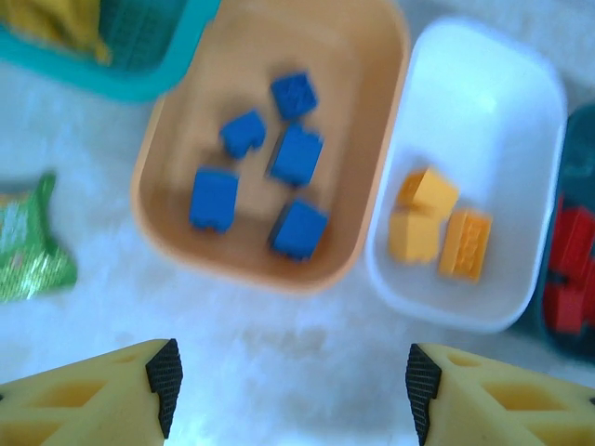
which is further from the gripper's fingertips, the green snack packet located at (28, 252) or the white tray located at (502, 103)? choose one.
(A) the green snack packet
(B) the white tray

(B)

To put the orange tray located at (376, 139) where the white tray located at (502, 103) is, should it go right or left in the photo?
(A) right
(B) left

(A)

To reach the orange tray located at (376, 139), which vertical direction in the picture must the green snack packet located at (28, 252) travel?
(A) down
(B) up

(B)

